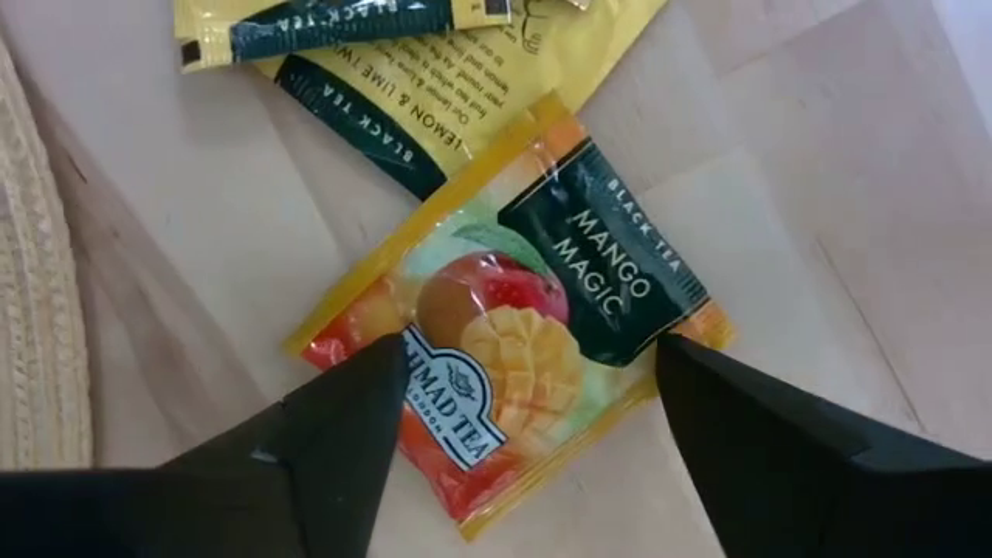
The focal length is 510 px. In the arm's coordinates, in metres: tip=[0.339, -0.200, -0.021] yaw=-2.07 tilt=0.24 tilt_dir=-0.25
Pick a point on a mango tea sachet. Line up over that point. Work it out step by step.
Mango tea sachet: at (520, 349)
Where the gripper would land: (542, 361)
Error right in the image: about -0.004 m
Error up in the image: about 0.008 m
Image right, in the arm's axes = (cos(yaw), sin(yaw)) = (cos(-2.07), sin(-2.07)) = (-0.479, -0.878)
Image up, in the arm's axes = (-sin(yaw), cos(yaw)) = (0.878, -0.479)
Move = error right * image right + error up * image up = -0.004 * (-0.479, -0.878) + 0.008 * (0.878, -0.479) = (0.009, 0.000) m
Target = tip + move = (0.339, -0.200) + (0.009, 0.000) = (0.348, -0.200) m
Length of the move = sqrt(0.009^2 + 0.000^2) = 0.009 m
Lined up before moving (within 0.02 m)? 0.009 < 0.02, so yes
